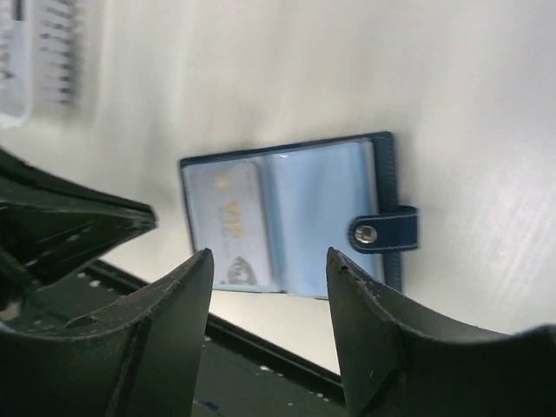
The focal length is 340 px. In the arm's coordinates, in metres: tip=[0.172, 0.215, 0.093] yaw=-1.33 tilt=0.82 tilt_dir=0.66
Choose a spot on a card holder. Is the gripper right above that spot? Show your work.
Card holder: pixel (269, 208)
Spot straight below the gripper: (316, 228)
Error right in the image ≈ -0.033 m
Error up in the image ≈ 0.010 m
Image right, in the arm's axes = (cos(yaw), sin(yaw)) = (cos(-1.33), sin(-1.33)) = (0.238, -0.971)
Image up, in the arm's axes = (-sin(yaw), cos(yaw)) = (0.971, 0.238)
Move = error right × image right + error up × image up = -0.033 × (0.238, -0.971) + 0.010 × (0.971, 0.238) = (0.002, 0.034) m
Target = tip + move = (0.172, 0.215) + (0.002, 0.034) = (0.174, 0.249) m
Distance to move = √(0.002² + 0.034²) = 0.034 m
Lined up (within 0.02 m)? 0.034 ≥ 0.02, so no
